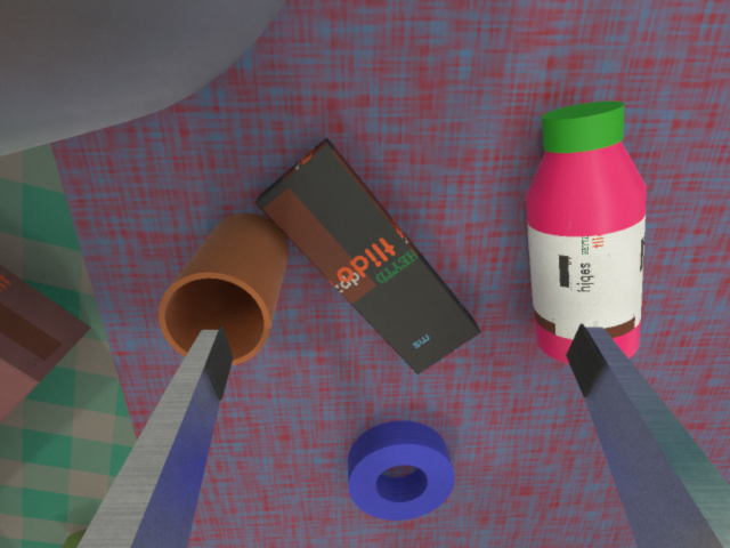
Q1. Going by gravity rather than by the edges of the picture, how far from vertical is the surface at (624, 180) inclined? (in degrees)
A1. about 57°

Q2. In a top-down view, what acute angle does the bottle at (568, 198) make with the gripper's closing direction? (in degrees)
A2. about 78°

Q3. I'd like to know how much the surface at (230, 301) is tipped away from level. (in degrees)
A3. about 90°

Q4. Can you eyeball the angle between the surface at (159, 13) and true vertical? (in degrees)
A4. about 0°

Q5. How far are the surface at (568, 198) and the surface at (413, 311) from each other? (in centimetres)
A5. about 8.8 cm

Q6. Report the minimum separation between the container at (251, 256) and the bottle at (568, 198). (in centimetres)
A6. about 11.2 cm

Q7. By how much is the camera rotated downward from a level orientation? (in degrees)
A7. about 65°

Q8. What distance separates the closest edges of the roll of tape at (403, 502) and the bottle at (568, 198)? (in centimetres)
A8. about 8.7 cm

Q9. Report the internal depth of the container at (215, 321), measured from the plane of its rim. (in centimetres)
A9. about 6.7 cm

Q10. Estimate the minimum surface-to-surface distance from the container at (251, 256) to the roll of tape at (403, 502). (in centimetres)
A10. about 11.5 cm

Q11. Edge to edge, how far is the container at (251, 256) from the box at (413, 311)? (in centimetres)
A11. about 0.5 cm

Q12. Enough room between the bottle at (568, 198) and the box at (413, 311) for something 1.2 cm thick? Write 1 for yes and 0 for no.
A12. 1

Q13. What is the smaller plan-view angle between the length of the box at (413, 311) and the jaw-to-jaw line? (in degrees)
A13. about 52°

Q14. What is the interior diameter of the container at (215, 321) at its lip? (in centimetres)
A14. about 3.5 cm

